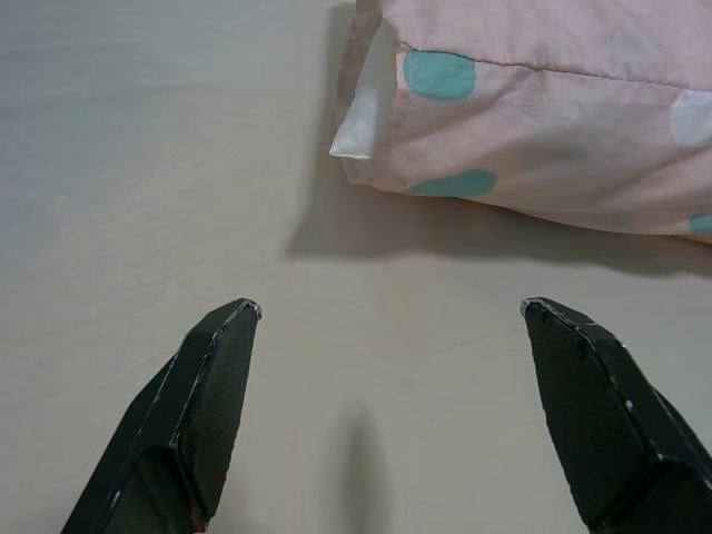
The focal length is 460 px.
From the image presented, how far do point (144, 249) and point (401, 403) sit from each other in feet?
0.660

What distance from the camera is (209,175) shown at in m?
0.353

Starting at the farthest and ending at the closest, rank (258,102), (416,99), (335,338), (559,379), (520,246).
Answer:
1. (258,102)
2. (520,246)
3. (335,338)
4. (416,99)
5. (559,379)

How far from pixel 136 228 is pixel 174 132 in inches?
4.69

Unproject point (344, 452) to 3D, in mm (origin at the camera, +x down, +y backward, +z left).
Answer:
(87, -212, 8)

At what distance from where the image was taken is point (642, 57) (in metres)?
0.195

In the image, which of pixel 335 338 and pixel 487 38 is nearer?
pixel 487 38

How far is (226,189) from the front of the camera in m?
0.340

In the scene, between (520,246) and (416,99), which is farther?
(520,246)

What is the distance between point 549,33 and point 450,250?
131mm

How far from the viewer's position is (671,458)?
0.062 metres

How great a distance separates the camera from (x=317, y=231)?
30.2cm

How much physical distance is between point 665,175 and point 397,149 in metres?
0.128

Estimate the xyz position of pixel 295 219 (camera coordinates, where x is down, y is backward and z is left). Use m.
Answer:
(-0.033, -0.311, 0.045)

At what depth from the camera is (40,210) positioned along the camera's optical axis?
345 millimetres

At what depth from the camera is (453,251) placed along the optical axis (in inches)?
11.24

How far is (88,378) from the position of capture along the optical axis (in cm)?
24.8

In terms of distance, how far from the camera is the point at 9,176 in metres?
0.380

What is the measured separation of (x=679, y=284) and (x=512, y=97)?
0.173 meters

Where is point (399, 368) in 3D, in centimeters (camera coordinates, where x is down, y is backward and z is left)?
(5.3, -23.8, -2.1)

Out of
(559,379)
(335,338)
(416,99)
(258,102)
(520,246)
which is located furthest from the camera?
(258,102)

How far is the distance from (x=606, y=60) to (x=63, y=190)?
1.245 ft

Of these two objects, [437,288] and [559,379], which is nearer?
[559,379]
